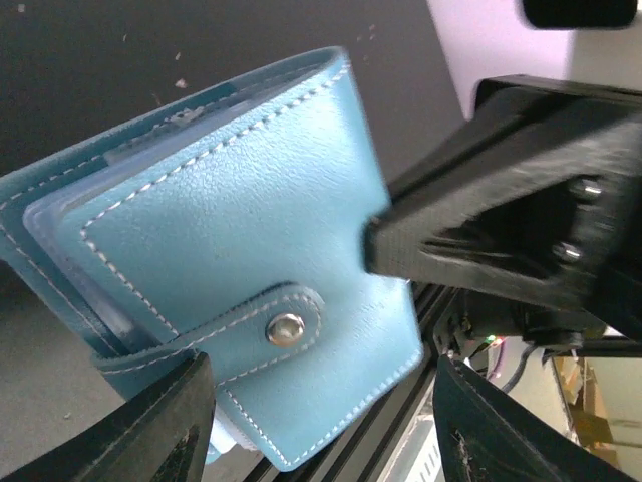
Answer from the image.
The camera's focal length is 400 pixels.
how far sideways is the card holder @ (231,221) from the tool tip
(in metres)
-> left by 0.020 m
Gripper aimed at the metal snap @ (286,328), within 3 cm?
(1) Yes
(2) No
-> 1
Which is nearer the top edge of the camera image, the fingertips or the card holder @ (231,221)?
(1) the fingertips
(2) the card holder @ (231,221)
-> 2
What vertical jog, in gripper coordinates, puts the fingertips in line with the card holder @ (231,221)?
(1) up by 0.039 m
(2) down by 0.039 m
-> 1
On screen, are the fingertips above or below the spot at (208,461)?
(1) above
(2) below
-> 1
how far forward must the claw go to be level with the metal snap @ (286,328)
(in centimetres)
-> 0.7 cm
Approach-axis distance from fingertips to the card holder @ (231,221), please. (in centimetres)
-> 0.5 cm
